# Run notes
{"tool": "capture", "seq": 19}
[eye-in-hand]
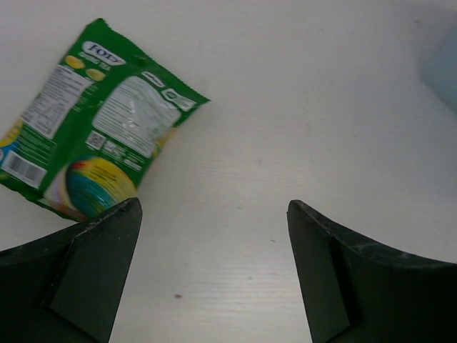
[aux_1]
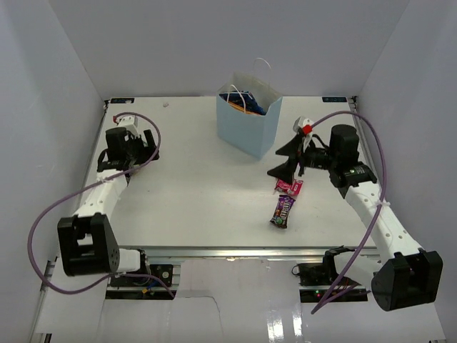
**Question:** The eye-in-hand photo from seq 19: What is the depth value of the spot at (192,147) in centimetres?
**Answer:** 27.9

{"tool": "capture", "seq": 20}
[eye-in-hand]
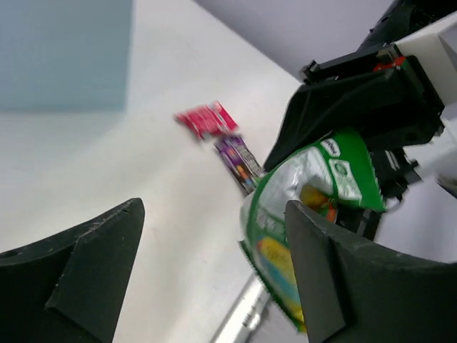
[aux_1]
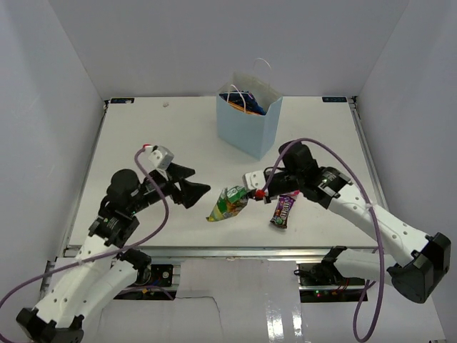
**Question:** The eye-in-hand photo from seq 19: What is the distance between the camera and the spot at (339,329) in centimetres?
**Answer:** 8.3

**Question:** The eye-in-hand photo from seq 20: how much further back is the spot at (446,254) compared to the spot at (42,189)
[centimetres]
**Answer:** 20.2

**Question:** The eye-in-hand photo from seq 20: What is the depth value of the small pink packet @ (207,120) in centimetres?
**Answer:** 53.2

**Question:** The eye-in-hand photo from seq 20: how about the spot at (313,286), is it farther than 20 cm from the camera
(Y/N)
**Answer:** N.

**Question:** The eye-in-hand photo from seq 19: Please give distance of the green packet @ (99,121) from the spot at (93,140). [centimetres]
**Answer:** 1.7

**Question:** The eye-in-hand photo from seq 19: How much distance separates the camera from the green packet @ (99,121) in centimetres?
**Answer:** 22.7

